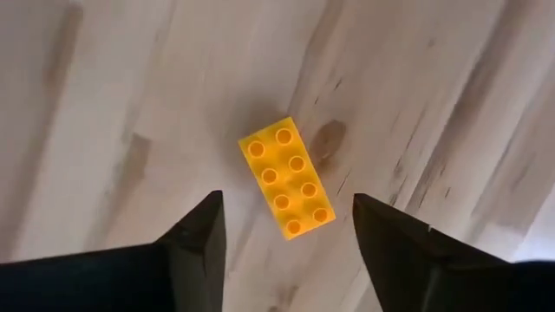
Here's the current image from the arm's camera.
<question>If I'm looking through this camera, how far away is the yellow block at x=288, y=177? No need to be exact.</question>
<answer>Roughly 15 cm</answer>
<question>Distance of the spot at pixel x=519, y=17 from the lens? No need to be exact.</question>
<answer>Roughly 17 cm</answer>
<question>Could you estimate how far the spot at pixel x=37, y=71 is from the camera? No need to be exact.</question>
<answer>Roughly 16 cm</answer>
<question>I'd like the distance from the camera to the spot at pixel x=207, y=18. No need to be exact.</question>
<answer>Roughly 16 cm</answer>
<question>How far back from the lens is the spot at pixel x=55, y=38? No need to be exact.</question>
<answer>Roughly 16 cm</answer>
